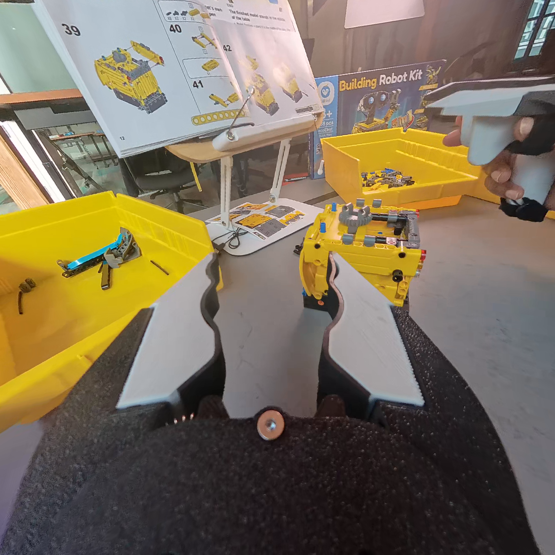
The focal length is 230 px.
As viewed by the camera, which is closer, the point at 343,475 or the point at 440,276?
the point at 343,475

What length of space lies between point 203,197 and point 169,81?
2.817m

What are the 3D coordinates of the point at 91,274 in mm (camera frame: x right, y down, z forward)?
(-292, -4, 365)

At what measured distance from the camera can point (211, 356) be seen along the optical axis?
0.072 m

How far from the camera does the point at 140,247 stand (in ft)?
1.314

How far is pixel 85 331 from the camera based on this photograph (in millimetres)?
270

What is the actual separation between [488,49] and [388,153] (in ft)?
8.777

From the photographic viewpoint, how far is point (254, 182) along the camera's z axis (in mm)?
2805

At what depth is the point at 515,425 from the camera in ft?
0.526

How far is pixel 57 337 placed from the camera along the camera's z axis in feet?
0.869

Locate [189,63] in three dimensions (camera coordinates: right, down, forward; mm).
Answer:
(-98, -239, 260)

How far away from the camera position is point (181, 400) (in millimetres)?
62

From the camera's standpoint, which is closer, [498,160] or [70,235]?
[498,160]

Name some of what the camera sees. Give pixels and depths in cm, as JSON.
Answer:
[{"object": "grey table", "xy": [480, 315], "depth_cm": 23.6}, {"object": "yellow bin", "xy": [165, 222], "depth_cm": 30.1}, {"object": "half-built yellow brick model", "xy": [360, 255], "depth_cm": 18.8}, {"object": "kit box", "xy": [378, 99], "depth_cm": 57.1}]

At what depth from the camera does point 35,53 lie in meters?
2.342

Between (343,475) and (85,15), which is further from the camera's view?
(85,15)

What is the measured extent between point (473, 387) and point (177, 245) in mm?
333

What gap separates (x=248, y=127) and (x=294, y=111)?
0.123 meters
